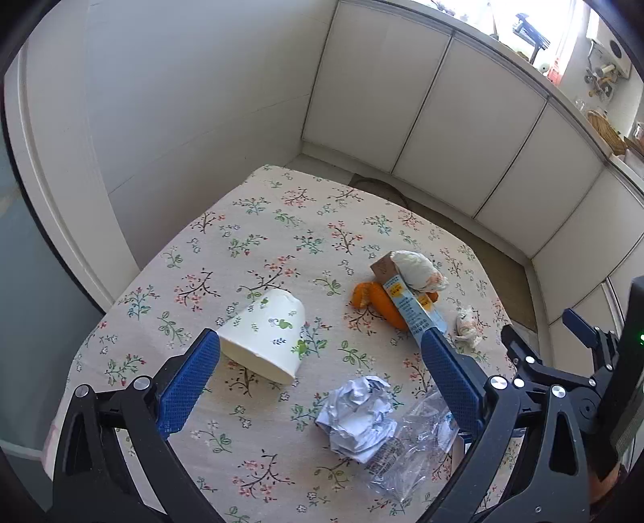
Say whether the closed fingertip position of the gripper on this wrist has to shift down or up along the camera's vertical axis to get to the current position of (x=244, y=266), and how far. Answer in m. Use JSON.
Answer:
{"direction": "up", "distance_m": 0.031}

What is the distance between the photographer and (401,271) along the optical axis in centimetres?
27.5

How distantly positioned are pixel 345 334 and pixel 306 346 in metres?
0.055

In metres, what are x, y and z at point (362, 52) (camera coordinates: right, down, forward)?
(0.138, -0.717, 0.613)

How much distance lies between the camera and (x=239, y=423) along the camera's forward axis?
0.614ft

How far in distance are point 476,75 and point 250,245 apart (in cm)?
87.1

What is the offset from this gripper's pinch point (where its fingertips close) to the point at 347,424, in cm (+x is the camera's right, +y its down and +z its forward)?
(2.1, 9.4, 3.7)

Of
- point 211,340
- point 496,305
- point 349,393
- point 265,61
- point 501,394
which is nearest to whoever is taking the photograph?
point 501,394

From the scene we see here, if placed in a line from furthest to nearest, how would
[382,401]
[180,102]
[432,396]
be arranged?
[180,102] → [432,396] → [382,401]

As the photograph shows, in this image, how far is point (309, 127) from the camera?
0.902m

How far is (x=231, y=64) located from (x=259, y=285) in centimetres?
44.9

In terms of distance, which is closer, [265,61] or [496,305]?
[496,305]

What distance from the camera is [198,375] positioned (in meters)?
0.081

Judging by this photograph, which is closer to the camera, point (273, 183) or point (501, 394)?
point (501, 394)

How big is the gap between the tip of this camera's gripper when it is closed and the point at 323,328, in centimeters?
14.7

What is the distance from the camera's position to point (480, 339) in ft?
0.966

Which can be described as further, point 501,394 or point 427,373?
point 427,373

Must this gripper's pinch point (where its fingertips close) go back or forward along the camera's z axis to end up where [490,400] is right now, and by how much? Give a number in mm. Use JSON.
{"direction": "back", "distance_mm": 73}

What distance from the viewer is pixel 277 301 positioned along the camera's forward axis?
9.57 inches

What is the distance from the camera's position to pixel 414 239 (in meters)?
0.395

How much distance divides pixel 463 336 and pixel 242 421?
0.954 feet

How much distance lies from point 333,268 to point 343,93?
76.0cm

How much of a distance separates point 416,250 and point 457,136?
0.636m

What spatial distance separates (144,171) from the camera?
0.319m

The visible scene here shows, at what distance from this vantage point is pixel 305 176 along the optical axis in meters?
0.439

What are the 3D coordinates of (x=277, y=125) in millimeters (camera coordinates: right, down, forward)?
(-143, -441, 704)

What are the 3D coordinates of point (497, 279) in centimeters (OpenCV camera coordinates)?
(72.3, 6.6, 83.6)
